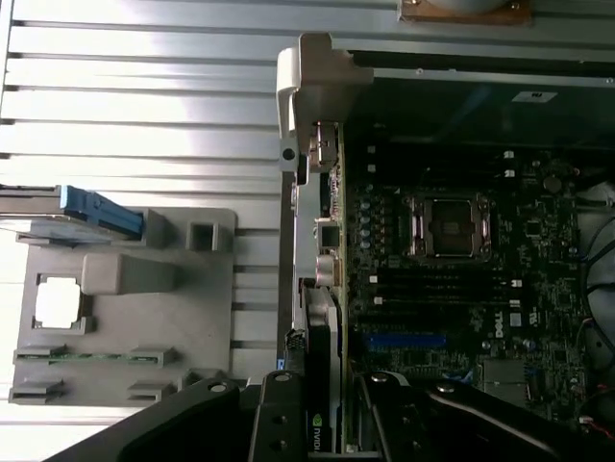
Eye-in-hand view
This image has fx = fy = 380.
depth of point [67, 313] (mm) = 377
point [609, 257] z distance from camera (mm) = 410
measured depth of point [510, 89] (mm) = 294
point [560, 341]/point [406, 64] closer to camera = point [406, 64]
point [587, 136] camera range (mm) = 378
